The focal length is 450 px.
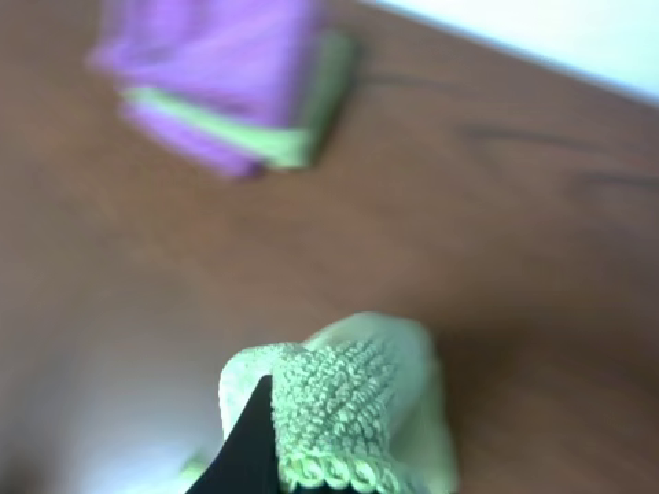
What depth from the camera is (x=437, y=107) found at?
399 mm

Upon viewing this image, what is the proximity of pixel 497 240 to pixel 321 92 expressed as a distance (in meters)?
0.190

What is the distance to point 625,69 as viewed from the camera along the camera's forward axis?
0.390 m

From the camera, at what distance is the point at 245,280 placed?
0.346m

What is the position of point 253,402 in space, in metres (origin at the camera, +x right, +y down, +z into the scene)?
(-0.013, 0.027, 0.076)

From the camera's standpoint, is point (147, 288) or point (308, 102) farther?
point (308, 102)

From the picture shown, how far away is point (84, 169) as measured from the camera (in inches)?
15.96

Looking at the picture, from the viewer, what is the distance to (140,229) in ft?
1.223

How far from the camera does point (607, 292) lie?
12.67 inches

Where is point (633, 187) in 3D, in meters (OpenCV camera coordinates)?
(0.224, -0.044, 0.352)

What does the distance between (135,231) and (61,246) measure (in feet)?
0.232

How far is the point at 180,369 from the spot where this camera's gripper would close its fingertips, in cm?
25.4

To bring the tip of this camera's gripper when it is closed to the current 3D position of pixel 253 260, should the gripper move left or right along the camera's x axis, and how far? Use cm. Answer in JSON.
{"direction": "left", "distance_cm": 5.1}

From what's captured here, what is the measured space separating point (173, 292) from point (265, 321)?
80mm

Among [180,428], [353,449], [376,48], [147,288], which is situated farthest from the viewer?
[376,48]

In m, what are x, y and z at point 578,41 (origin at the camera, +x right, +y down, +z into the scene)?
(0.210, -0.174, 0.397)

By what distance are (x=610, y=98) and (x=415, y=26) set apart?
182mm

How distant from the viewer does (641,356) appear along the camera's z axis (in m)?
0.304

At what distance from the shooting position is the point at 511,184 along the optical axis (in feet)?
1.187

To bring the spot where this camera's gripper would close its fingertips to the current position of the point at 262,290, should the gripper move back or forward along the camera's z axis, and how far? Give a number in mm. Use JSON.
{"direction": "forward", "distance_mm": 247}

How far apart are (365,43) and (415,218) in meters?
0.199

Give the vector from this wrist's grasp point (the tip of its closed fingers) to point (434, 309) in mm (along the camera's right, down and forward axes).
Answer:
(84, 10, 231)

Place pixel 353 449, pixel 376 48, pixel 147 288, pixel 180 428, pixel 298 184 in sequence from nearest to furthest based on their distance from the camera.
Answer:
pixel 353 449
pixel 180 428
pixel 147 288
pixel 298 184
pixel 376 48

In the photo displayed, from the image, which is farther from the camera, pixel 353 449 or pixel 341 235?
pixel 341 235

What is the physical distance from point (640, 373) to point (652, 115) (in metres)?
0.208

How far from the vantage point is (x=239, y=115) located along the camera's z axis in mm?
331

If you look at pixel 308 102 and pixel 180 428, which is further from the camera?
pixel 308 102
